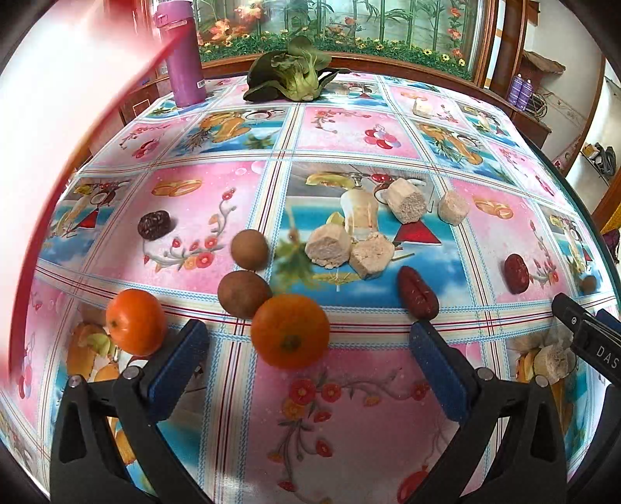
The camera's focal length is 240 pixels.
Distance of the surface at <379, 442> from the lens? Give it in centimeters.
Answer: Somewhere near 8 centimeters.
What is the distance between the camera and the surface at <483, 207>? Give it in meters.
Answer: Maybe 0.17 meters.
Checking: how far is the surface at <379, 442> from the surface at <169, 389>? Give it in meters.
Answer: Looks like 0.09 meters.
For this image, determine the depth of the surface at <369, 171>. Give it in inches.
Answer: Roughly 7 inches from the viewpoint.
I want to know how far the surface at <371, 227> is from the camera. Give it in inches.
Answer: 6 inches.
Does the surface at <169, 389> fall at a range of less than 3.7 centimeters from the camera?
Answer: no
